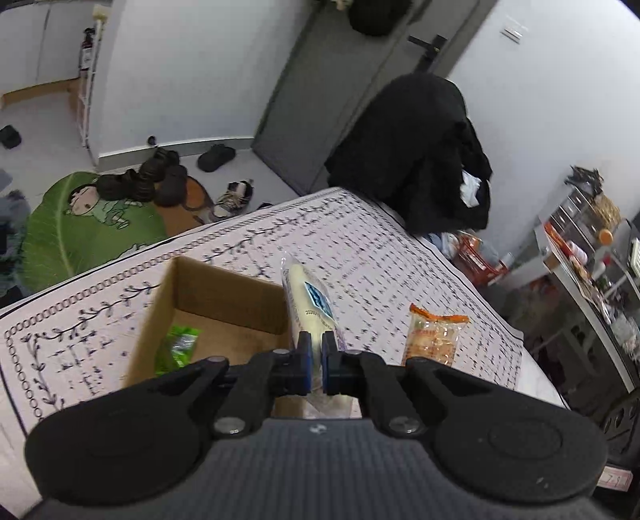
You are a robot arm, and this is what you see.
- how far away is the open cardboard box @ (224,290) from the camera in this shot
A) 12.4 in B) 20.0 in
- A
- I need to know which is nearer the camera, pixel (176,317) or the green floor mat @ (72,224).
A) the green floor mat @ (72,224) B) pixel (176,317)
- B
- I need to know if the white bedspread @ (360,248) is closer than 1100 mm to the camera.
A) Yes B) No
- A
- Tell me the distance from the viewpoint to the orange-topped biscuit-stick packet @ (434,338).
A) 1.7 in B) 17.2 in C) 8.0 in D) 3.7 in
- C
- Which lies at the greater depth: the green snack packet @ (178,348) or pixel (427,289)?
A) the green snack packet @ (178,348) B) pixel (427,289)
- B
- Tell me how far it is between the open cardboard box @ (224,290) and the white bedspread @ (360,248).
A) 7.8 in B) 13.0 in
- B
